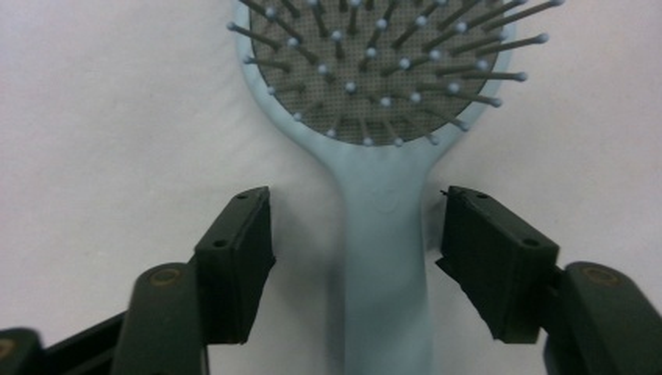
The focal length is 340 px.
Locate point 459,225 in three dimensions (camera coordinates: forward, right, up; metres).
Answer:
(0.084, 0.032, -0.009)

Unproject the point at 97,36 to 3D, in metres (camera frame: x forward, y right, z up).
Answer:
(0.105, -0.073, 0.047)

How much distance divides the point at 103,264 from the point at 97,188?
0.026 m

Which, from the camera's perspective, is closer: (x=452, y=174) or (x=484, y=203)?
(x=484, y=203)

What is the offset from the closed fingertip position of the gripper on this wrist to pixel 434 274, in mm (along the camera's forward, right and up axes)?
(0, 25, -22)

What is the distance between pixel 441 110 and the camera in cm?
7.9

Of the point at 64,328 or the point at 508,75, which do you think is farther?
the point at 64,328

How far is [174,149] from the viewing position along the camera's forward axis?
4.28 inches

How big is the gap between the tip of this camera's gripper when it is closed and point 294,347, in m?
0.052

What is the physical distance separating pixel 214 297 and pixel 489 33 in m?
0.085

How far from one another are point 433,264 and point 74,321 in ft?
0.406

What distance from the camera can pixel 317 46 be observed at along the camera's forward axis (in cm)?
7.9

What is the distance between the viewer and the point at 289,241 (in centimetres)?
11.2

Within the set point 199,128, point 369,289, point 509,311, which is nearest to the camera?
point 509,311

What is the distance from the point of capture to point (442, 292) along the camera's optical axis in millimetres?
114

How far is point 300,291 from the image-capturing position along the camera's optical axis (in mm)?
114

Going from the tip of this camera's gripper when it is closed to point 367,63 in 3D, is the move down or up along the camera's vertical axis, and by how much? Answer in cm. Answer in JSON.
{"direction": "up", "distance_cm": 3.7}

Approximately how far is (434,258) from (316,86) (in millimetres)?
69

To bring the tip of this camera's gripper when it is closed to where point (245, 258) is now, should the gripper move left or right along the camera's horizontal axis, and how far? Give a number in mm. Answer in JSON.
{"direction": "left", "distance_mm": 27}

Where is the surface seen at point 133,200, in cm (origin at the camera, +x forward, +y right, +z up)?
(11.0, -6.5, -0.4)

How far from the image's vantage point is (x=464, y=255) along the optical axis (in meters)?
0.082

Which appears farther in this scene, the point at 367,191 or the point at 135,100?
the point at 135,100

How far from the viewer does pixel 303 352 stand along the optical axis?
11.6 cm

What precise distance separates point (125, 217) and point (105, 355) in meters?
0.065

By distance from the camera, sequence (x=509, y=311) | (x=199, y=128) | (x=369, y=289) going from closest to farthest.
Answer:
(x=509, y=311), (x=369, y=289), (x=199, y=128)

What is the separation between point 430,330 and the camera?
92mm
